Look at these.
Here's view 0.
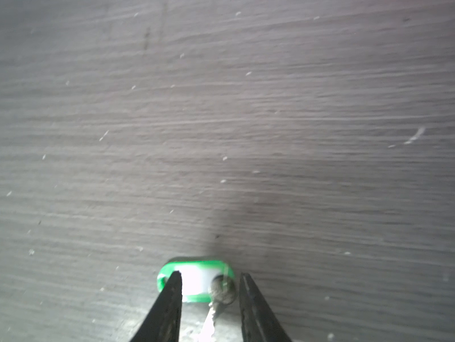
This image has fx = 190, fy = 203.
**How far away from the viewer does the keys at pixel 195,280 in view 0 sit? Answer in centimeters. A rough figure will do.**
11 centimeters.

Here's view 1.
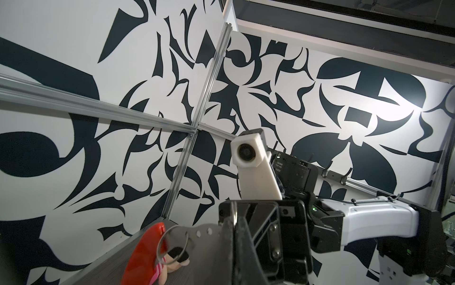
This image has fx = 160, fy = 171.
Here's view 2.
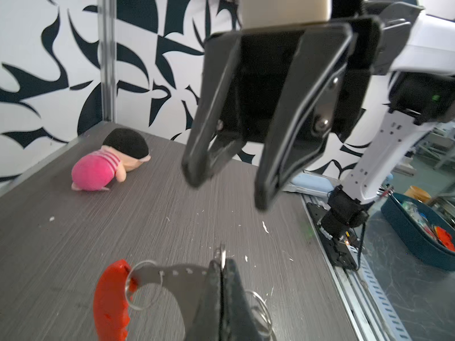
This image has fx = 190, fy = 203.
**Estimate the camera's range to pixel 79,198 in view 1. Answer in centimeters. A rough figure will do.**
39 centimeters.

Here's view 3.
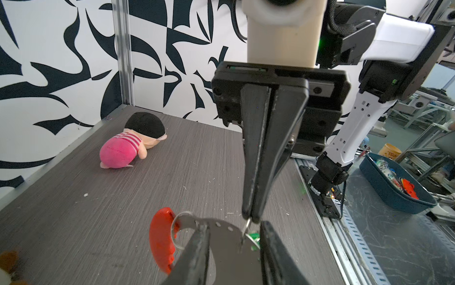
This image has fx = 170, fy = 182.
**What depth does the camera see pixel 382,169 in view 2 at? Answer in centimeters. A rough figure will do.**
41 centimeters.

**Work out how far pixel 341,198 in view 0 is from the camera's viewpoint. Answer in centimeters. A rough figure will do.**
12 centimeters.

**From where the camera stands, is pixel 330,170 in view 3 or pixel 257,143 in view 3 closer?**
Pixel 257,143 in view 3.

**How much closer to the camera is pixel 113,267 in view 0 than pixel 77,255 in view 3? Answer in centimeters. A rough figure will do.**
18 centimeters.

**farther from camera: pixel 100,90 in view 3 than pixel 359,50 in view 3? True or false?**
True.

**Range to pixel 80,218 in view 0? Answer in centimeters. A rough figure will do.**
13 centimeters.

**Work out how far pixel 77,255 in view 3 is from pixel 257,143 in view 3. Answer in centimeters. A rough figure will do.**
39 centimeters.

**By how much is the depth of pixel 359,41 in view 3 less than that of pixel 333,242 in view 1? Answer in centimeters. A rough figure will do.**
7 centimeters.

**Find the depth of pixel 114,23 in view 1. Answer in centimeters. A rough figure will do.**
33 centimeters.

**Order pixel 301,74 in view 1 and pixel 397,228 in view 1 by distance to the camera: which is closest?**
Pixel 397,228 in view 1.

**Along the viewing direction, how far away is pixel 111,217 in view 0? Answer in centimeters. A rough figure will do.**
13 centimeters.

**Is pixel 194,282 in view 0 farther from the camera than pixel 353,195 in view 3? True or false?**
False.

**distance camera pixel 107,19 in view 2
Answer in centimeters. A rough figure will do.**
55 centimeters.

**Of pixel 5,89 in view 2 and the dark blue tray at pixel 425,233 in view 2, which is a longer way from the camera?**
The dark blue tray at pixel 425,233 in view 2.

